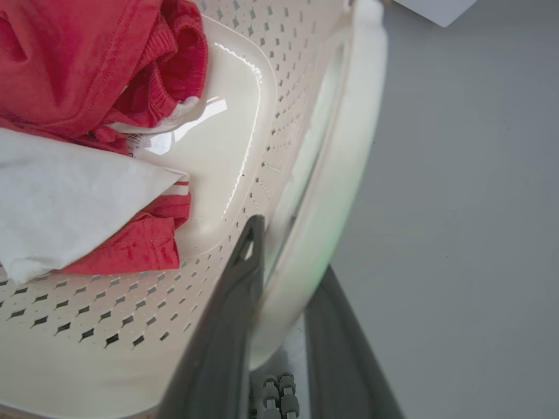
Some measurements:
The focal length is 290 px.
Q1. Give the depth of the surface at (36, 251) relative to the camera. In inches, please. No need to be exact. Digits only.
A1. 7

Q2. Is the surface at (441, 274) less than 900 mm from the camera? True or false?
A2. True.

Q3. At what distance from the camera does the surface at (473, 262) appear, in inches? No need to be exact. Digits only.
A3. 18

